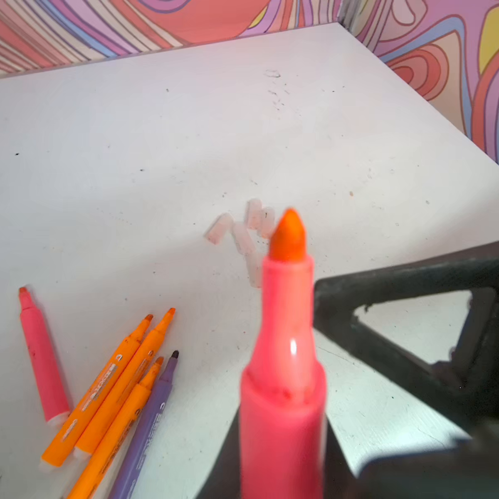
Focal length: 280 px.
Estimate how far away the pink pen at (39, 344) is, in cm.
23.8
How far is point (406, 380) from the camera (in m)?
0.100
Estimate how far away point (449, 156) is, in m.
0.499
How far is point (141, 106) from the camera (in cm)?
41.1
